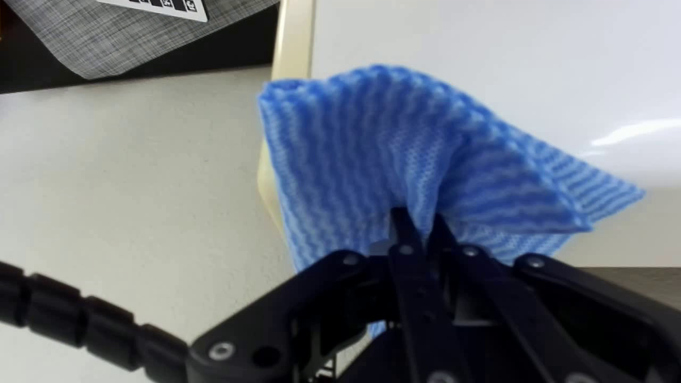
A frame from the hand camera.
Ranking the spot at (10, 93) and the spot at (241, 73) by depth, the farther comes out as the spot at (10, 93).
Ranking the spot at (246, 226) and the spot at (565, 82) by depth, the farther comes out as the spot at (246, 226).
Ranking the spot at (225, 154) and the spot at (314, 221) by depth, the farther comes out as the spot at (225, 154).
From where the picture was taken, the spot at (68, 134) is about 63.5 centimeters away.
